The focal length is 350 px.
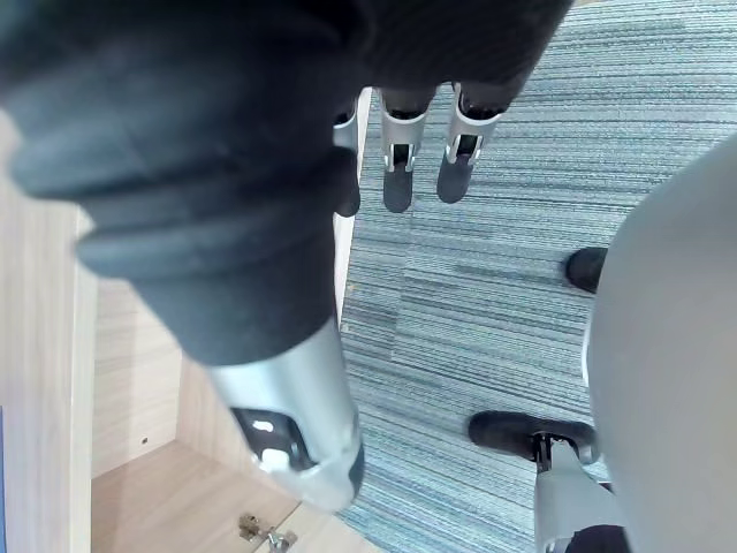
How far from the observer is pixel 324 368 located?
0.201ft

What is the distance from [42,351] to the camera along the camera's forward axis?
0.31m

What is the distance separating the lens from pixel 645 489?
5.13 inches

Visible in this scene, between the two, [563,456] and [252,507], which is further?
[252,507]

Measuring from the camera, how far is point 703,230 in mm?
117

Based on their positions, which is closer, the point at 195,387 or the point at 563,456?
the point at 563,456

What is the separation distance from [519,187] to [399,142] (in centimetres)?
47.7

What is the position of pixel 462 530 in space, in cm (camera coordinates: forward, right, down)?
(62.1, 18.6, 43.0)

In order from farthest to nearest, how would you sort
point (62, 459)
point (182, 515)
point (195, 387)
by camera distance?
point (195, 387)
point (182, 515)
point (62, 459)

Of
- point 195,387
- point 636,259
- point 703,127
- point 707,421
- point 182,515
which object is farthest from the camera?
point 195,387

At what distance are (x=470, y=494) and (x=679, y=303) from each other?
2.015 feet

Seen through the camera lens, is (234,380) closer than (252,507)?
Yes

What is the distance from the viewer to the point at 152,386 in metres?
0.73

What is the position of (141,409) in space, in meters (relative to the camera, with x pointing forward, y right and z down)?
(0.714, -0.442, 0.246)

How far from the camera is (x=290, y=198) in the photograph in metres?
0.05

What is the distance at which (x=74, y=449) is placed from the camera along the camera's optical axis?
0.30 meters

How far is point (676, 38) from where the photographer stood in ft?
1.52

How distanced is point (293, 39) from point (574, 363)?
2.019 ft

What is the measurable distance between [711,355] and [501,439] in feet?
1.78

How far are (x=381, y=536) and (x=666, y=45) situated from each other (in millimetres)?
928

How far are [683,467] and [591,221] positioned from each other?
493mm

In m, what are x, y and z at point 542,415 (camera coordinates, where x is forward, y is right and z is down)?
(0.558, 0.296, 0.202)

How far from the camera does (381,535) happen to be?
687mm
